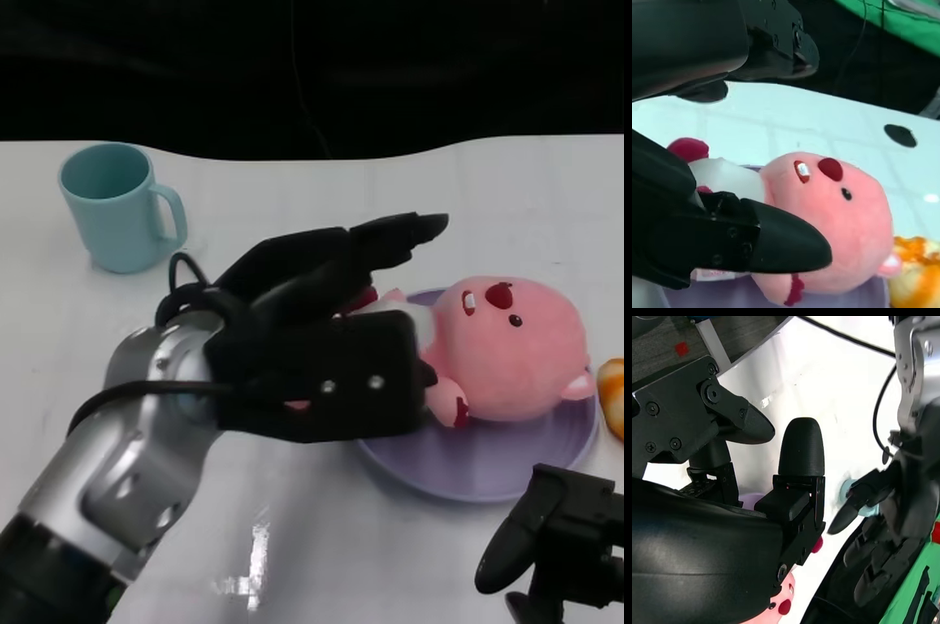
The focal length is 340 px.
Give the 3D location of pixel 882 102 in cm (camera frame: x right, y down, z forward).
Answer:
(25.6, -13.8, 92.9)

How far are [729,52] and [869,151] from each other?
448mm

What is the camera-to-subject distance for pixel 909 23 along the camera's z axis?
0.81 m

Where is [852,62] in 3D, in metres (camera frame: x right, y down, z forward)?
(0.161, -0.225, 0.852)

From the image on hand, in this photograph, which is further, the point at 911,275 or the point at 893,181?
the point at 893,181

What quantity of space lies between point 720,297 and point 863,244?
4.65 inches

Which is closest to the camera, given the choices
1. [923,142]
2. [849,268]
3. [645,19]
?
[645,19]

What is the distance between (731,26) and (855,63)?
0.82 m

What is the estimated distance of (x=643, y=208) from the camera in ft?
0.29

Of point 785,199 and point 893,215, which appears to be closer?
point 785,199

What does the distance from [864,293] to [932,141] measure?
0.38 meters

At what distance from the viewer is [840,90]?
0.89m

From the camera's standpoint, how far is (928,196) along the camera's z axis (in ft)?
1.56

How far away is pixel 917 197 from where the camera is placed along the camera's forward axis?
46.4 centimetres

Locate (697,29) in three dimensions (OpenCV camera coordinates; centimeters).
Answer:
(-1.9, -2.7, 7.1)

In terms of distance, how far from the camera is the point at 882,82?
894 millimetres

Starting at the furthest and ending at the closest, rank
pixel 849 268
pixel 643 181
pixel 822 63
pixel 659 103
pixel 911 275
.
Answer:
pixel 822 63 → pixel 659 103 → pixel 911 275 → pixel 849 268 → pixel 643 181

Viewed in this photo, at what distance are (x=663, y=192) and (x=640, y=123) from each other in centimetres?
31.7

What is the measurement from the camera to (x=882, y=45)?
0.83 m

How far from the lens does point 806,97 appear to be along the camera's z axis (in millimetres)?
563

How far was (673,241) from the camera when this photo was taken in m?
0.09

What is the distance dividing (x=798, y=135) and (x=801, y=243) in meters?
0.36

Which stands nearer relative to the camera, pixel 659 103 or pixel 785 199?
pixel 785 199
